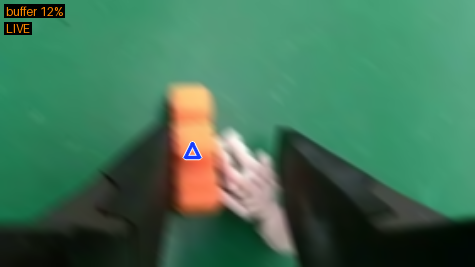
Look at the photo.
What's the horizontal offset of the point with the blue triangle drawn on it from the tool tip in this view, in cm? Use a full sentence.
I need to move sideways to line up with the point with the blue triangle drawn on it, and the move is 0.8 centimetres to the left.
